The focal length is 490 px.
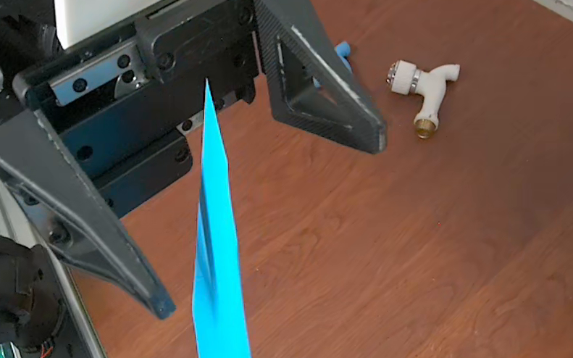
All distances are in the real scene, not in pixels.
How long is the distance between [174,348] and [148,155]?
0.381 meters

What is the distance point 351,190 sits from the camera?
1.973 feet

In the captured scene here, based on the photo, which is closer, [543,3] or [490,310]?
[490,310]

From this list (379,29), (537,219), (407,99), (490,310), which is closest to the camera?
(490,310)

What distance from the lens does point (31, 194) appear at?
0.163 meters

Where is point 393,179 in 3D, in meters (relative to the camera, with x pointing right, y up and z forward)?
(0.126, 0.001, 0.598)

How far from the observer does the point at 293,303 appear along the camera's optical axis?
1.798 feet

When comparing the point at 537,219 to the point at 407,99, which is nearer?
the point at 537,219

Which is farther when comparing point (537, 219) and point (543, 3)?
point (543, 3)

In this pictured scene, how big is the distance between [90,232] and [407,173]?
0.489 m

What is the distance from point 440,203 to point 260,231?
0.698 feet

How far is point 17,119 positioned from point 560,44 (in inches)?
26.30

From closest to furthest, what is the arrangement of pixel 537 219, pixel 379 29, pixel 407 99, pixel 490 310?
pixel 490 310 < pixel 537 219 < pixel 407 99 < pixel 379 29

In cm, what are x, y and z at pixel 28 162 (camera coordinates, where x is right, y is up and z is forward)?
(-8.9, 0.5, 16.3)

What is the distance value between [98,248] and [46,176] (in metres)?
0.031

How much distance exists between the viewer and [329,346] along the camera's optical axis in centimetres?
52.1

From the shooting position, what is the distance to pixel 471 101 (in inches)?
24.73

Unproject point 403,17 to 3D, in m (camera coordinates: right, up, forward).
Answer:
(0.168, 0.222, 0.715)

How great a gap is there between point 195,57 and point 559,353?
0.453 m

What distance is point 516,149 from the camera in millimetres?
587

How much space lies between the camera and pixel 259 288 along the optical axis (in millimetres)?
562

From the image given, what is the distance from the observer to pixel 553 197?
0.554m

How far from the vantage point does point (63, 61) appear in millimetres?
193
